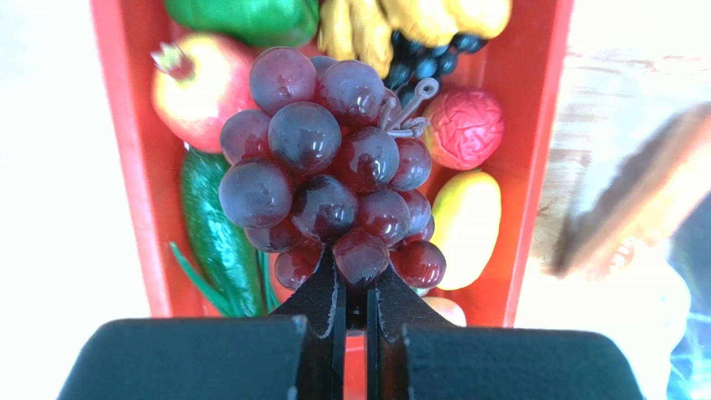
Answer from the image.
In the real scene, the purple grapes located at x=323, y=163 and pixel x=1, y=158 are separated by 28.4 cm, point to point.
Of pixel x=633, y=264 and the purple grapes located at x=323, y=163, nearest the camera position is the purple grapes located at x=323, y=163.
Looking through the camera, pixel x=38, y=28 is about 24.0 cm away.
